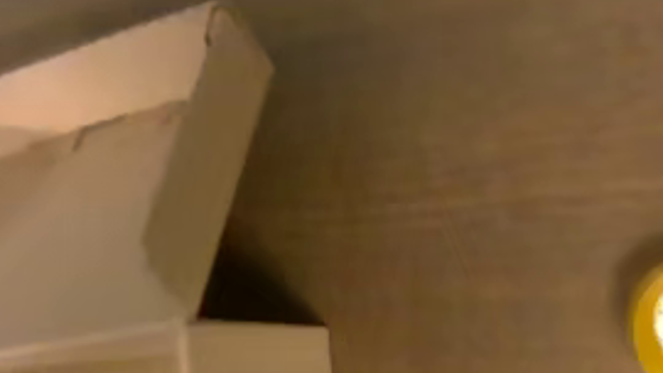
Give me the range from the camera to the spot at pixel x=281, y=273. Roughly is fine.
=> 39 centimetres
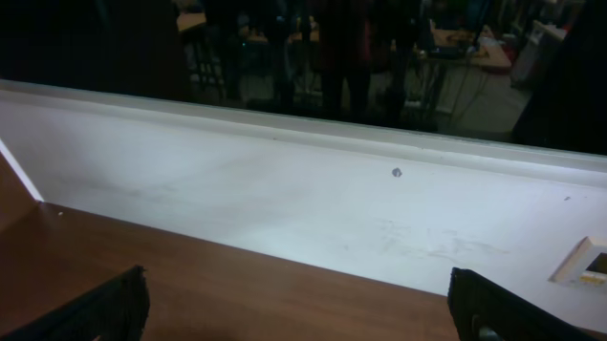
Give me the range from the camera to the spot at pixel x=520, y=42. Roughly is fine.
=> 47 centimetres
